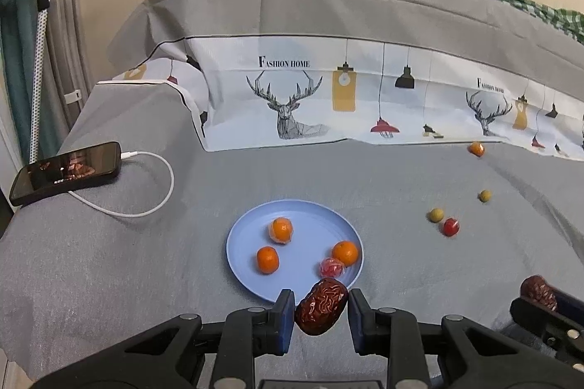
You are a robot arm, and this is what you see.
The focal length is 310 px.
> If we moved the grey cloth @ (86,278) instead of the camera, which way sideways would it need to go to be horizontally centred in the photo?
right
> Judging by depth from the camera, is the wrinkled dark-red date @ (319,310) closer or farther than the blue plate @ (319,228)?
closer
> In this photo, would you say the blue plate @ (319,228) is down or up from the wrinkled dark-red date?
up
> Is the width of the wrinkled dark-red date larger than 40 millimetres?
no
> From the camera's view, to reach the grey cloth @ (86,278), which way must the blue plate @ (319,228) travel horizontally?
left
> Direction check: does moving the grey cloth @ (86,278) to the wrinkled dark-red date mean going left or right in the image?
right
